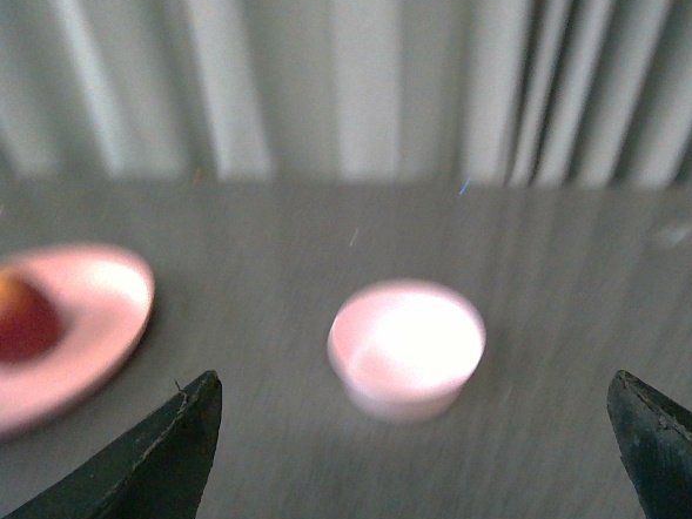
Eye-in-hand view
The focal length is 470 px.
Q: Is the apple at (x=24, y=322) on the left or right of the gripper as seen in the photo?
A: left
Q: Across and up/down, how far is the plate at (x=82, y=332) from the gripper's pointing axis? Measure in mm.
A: left 277; down 185
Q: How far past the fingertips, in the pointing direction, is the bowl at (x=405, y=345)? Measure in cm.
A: 25.9
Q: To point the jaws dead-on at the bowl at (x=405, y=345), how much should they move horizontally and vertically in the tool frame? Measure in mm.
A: right 18; down 193
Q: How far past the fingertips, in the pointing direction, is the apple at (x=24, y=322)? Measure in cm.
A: 23.1
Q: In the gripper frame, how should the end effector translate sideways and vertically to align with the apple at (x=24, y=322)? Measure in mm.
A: left 295; down 149
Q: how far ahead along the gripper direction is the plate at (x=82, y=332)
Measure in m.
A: 0.265
